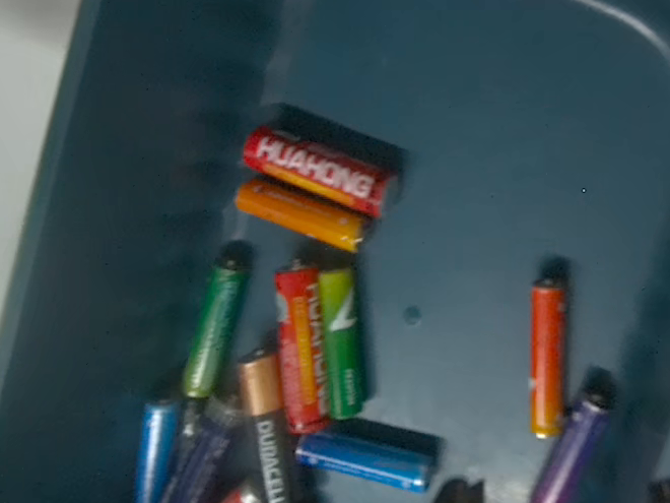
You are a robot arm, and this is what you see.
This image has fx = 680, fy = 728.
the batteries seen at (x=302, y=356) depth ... 23.4 cm
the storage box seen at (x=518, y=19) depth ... 19.4 cm
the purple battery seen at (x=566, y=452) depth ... 20.5 cm
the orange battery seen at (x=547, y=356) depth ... 20.2 cm
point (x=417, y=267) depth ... 22.4 cm
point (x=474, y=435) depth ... 22.5 cm
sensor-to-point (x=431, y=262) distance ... 22.1 cm
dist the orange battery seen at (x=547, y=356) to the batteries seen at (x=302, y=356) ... 7.7 cm
